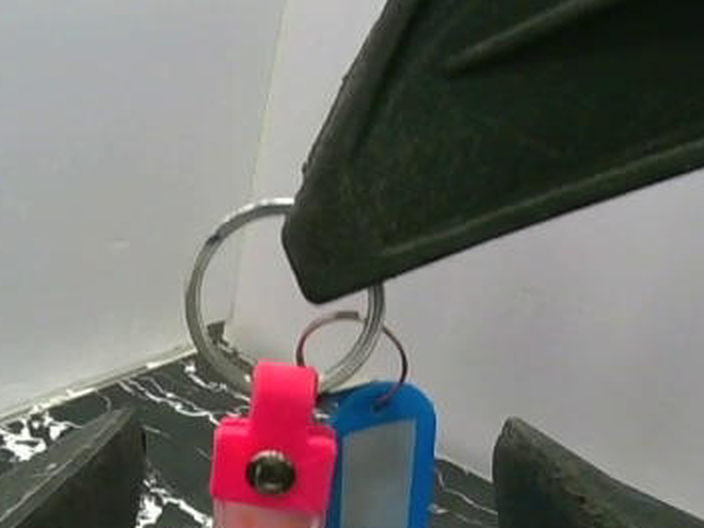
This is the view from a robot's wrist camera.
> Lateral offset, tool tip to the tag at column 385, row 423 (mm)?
12mm to the right
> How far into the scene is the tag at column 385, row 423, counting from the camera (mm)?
about 129mm
